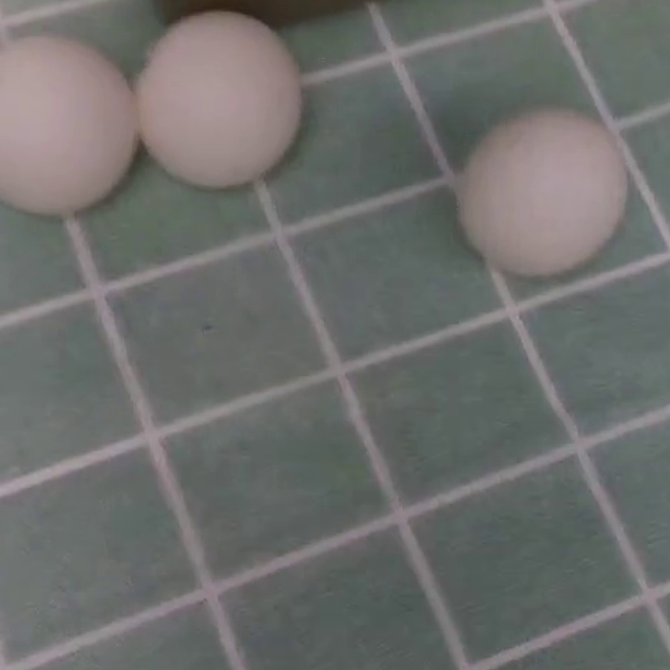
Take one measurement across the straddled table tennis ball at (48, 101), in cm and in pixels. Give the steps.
Actual span ≈ 3.9 cm
Opposite edges: (48, 36), (48, 213)
Apparent span = 213 - 36 = 177 px
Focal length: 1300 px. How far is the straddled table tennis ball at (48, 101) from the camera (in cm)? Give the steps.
Distance from the camera = focal length · actual span / apparent span = 1300 · 3.9 / 177 = 28.6 cm
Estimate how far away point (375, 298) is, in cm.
32.2
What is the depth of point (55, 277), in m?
0.313
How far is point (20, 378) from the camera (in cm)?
30.2
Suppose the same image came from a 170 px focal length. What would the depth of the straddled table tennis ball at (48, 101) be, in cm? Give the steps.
Distance from the camera = focal length · actual span / apparent span = 170 · 3.9 / 177 = 3.7 cm
